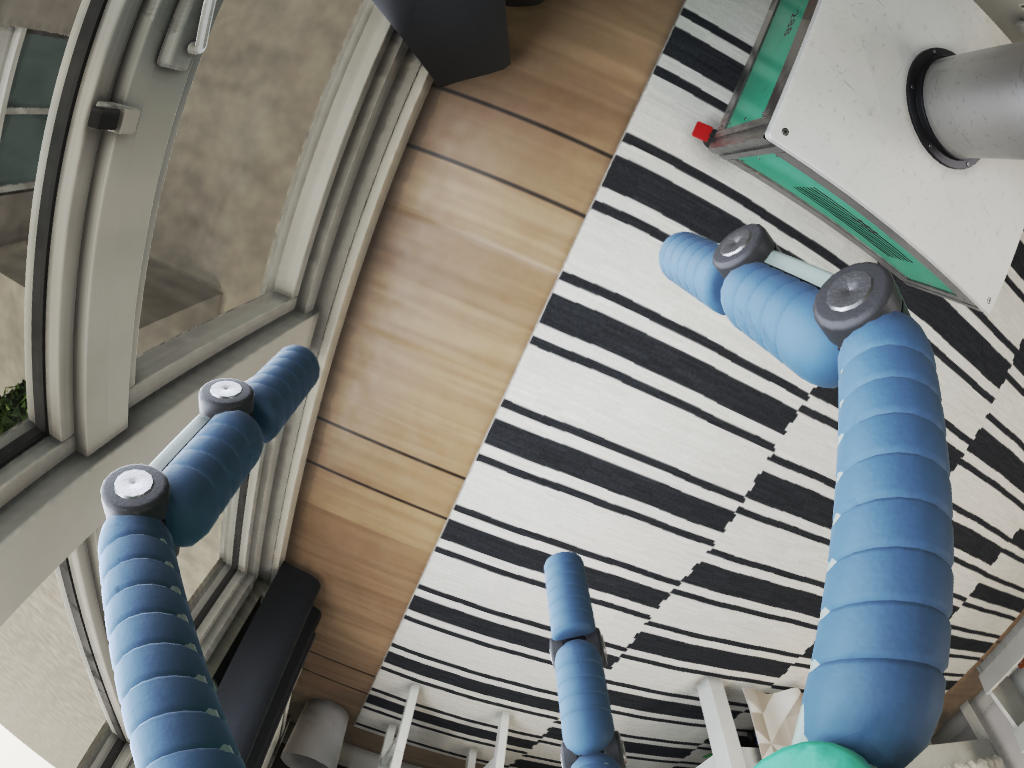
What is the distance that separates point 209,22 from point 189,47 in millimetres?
26

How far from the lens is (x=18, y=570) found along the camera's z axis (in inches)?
11.13

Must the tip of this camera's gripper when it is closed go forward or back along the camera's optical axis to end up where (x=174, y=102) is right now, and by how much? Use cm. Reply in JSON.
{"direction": "forward", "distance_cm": 16.0}

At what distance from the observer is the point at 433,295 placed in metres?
0.999

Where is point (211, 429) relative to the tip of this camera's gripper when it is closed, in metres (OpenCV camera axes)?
(-0.069, 0.001, -0.063)

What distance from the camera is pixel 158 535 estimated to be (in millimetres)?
75

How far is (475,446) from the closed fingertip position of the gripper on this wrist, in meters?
0.962

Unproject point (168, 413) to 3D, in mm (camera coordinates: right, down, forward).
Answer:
(-407, 35, 515)

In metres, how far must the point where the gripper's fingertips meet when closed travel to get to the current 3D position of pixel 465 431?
0.948

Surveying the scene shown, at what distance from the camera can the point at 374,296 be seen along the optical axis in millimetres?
1005

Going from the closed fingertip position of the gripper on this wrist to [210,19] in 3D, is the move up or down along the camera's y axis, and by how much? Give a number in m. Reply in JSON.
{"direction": "up", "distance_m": 0.284}

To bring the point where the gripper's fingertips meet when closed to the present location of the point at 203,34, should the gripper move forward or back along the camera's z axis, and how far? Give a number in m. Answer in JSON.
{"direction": "forward", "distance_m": 0.110}

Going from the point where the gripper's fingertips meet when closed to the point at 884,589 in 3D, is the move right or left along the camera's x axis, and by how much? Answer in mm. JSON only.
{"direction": "right", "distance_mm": 36}

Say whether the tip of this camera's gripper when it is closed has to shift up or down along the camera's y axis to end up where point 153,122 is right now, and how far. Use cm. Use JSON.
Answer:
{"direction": "up", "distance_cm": 22.5}

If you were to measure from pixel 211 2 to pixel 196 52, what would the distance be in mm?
42

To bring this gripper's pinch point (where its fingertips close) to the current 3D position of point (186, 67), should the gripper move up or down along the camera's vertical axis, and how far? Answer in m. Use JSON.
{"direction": "up", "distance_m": 0.263}

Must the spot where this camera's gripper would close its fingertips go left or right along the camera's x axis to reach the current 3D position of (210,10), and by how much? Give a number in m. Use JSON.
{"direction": "left", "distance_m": 0.226}

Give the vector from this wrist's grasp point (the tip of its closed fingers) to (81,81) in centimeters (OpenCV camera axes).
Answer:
(-32.5, -23.7, 7.5)

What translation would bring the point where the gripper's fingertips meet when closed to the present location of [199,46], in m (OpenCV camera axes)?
(-0.239, -0.266, 0.115)
